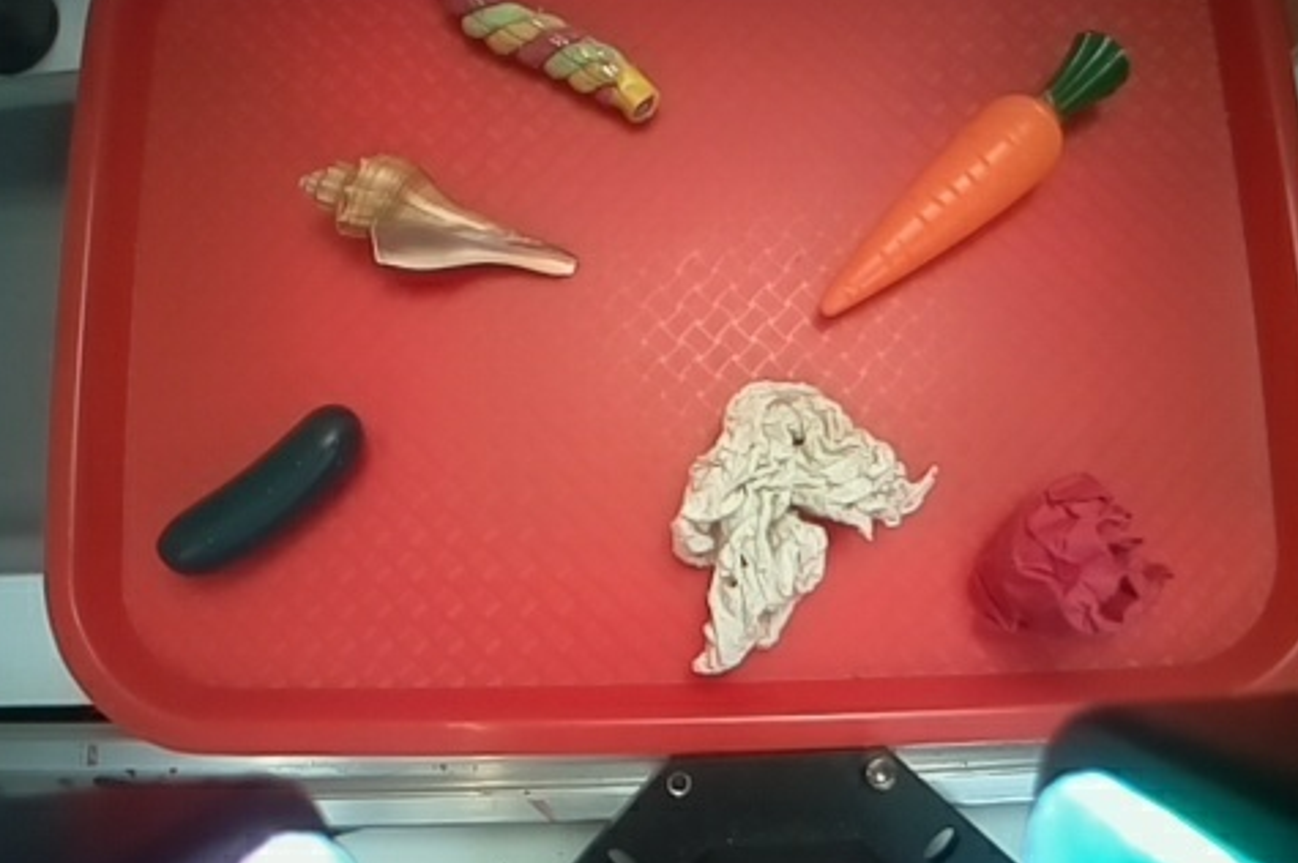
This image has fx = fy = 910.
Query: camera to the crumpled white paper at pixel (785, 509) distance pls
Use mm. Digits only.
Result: 264
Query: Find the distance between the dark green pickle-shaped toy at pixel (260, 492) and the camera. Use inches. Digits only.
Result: 10.5
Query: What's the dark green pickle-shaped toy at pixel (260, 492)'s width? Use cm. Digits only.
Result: 2.1
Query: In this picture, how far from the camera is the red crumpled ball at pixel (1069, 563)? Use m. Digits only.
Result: 0.250
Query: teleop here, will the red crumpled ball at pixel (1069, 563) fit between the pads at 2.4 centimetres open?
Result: no
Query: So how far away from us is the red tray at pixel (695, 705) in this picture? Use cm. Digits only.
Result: 26.8
